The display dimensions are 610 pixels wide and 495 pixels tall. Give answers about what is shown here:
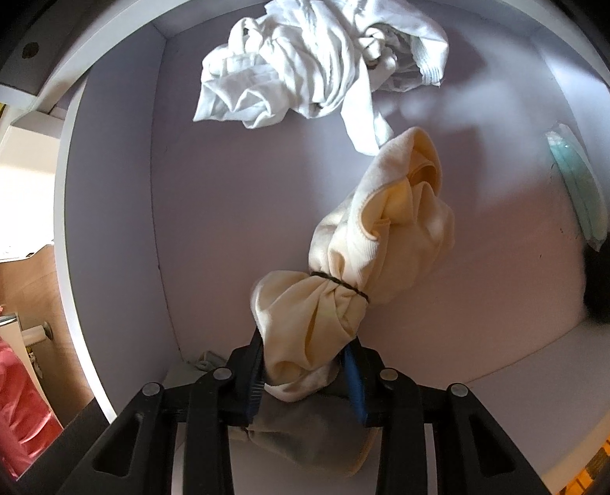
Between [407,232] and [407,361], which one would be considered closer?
[407,232]

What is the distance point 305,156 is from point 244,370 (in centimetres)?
13.8

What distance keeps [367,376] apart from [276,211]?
0.122 meters

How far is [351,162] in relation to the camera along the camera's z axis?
0.154 meters

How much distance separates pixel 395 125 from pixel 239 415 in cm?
18.2

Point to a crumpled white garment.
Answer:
(306, 60)

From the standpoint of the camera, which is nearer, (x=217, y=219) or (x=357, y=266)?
(x=357, y=266)

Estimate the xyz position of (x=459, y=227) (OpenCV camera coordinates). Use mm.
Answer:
(106, -15, 139)

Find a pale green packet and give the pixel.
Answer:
[579, 188]

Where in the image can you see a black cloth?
(602, 282)

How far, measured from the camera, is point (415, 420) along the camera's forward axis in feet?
0.163

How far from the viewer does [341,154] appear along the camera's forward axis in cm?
15.5

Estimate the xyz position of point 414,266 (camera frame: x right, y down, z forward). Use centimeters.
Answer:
(4.7, 0.8, 9.6)

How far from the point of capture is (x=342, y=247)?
0.299 feet

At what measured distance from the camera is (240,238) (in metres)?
0.171

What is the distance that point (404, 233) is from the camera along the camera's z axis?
0.092 metres

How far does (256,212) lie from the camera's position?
0.168 m

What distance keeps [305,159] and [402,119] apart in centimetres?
7.6

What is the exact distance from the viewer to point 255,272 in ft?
0.557

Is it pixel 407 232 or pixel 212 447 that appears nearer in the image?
pixel 212 447
